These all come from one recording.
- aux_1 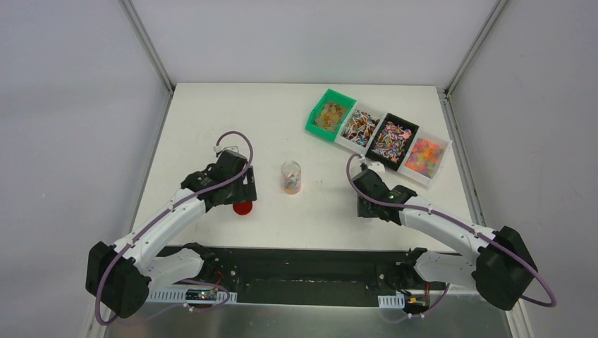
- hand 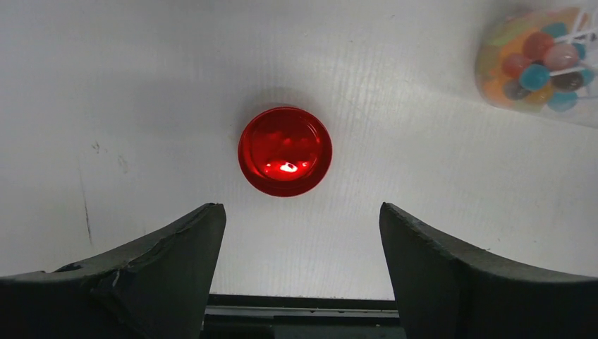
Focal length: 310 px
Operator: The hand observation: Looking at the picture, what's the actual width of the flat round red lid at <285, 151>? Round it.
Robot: 7 centimetres.
